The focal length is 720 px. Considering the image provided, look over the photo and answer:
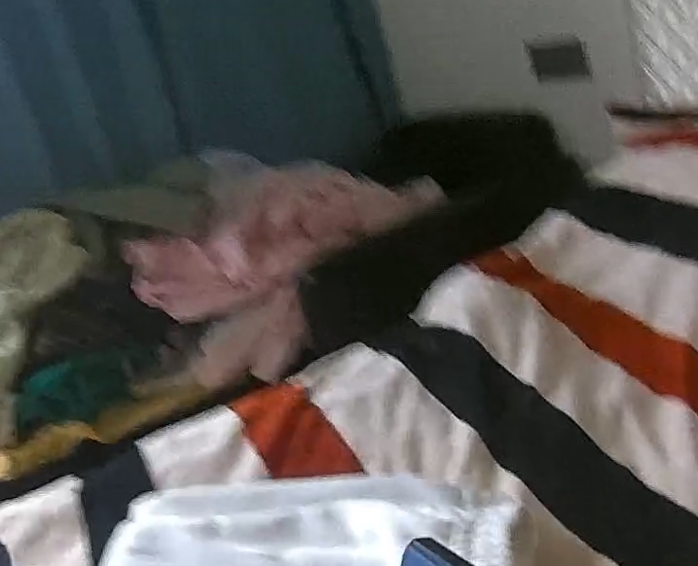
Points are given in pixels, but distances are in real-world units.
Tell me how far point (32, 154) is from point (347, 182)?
78.2 cm

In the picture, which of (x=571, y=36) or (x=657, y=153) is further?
(x=571, y=36)

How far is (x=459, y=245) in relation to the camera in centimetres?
139.8

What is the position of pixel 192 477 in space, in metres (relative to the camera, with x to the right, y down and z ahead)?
(-0.159, 0.200, 0.718)

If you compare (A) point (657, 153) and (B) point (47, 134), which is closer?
(A) point (657, 153)

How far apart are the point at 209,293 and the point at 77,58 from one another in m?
0.776

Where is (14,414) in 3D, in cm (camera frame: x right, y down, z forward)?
(-67.7, 26.0, 135.1)

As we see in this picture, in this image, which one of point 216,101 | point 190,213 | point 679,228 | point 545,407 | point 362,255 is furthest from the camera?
point 216,101

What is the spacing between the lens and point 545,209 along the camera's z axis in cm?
151.4

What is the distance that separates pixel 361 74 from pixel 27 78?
951mm

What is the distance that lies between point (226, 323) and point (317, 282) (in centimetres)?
22.1

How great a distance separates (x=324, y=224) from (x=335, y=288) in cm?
26.0

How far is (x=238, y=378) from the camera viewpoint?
4.498ft

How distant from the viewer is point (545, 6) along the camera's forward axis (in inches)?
59.93

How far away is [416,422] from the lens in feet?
2.358

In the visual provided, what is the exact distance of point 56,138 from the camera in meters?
1.725

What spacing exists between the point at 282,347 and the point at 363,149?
0.949 metres

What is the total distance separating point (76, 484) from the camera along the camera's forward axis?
29.46 inches

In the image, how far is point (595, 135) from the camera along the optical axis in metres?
1.570

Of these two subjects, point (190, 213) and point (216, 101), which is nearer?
point (190, 213)

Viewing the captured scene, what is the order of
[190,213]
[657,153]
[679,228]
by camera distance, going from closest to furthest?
[679,228] < [657,153] < [190,213]

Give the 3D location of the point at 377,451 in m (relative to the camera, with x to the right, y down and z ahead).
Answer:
(0.029, 0.162, 0.695)

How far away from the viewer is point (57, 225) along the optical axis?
159.1 cm
